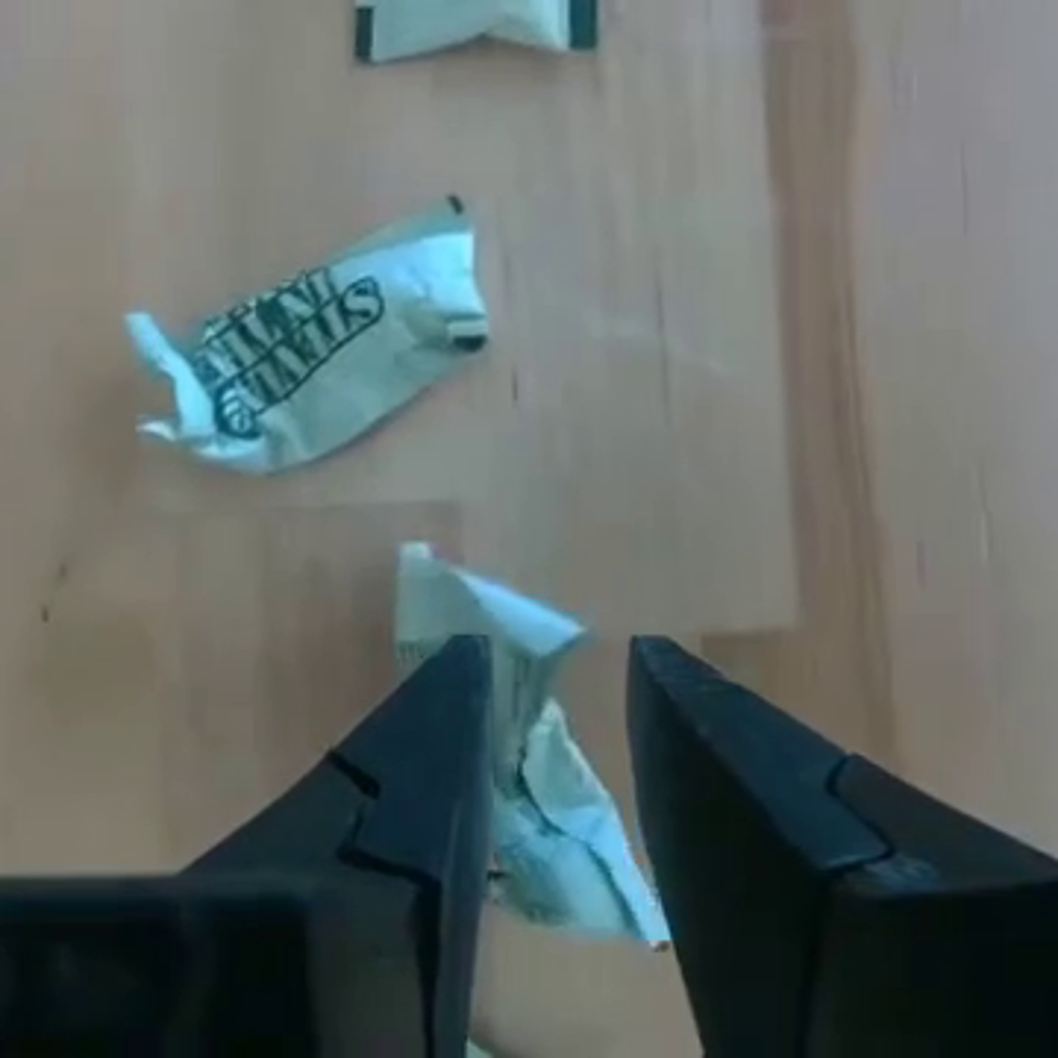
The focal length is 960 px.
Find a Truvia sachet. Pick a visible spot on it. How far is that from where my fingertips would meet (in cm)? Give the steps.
Where the fingertips would meet: at (580, 688), depth ≈ 10.9 cm
Truvia sachet: at (295, 368), depth ≈ 12.4 cm
Forward = object depth - fingertip depth = 12.4 - 10.9 = 1.5 cm
Right of the fingertips ≈ -3.5 cm
Down from the fingertips ≈ -3.8 cm
Distance = sqrt(forward^2 + right^2 + down^2) = sqrt(1.5^2 + (-3.5)^2 + (-3.8)^2) = 5.4 cm
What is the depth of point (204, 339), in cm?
12.5
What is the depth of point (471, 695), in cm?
8.8
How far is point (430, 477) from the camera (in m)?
0.128
